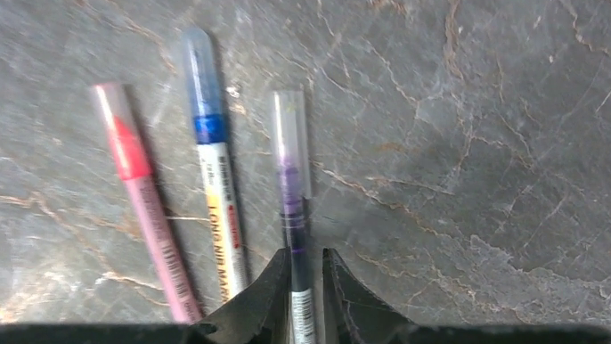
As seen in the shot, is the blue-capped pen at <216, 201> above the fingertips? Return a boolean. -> true
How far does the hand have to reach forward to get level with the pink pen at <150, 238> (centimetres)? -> roughly 1.4 centimetres
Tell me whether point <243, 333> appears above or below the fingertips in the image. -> below
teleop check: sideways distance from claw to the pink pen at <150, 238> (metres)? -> left: 0.067 metres
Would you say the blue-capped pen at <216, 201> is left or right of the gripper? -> left
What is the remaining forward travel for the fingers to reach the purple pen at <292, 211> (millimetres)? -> roughly 21 millimetres
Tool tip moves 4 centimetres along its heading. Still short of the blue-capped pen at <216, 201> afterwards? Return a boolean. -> false
